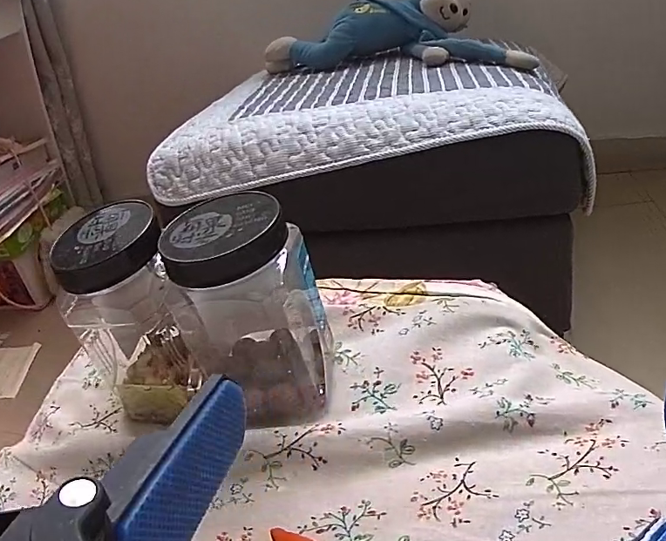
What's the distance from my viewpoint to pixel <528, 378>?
38.6 cm

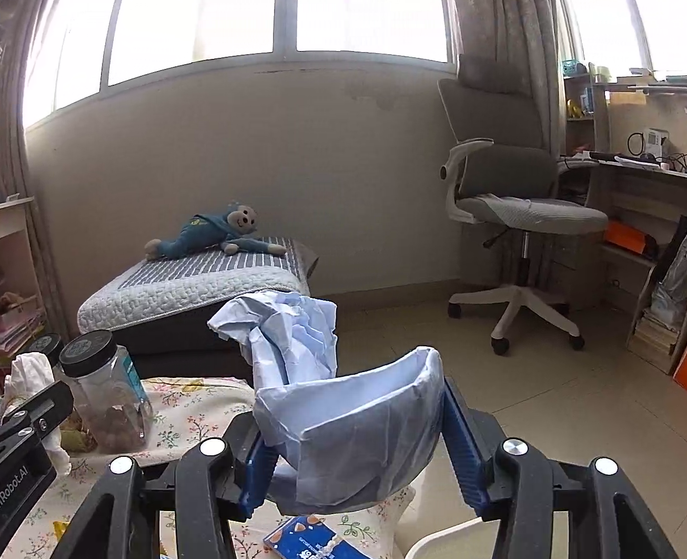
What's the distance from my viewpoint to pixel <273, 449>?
8.1 cm

